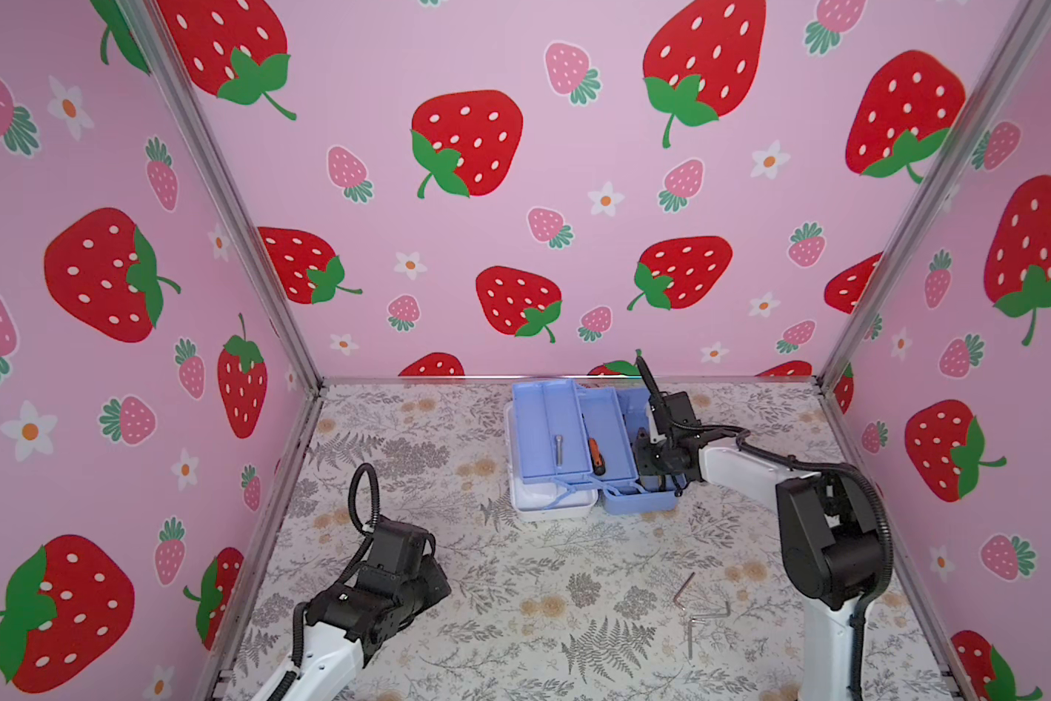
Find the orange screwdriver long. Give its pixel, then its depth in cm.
(596, 453), 100.0 cm
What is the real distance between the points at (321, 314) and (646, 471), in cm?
75.2
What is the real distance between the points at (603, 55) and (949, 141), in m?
0.577
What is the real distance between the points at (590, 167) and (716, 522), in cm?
67.0
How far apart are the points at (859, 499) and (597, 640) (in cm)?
46.9
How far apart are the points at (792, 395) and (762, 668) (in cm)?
62.4
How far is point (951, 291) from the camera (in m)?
0.910
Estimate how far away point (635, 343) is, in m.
1.212
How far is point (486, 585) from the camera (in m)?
0.931
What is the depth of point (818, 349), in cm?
121.2
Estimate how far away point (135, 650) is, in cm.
70.2
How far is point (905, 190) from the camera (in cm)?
93.5
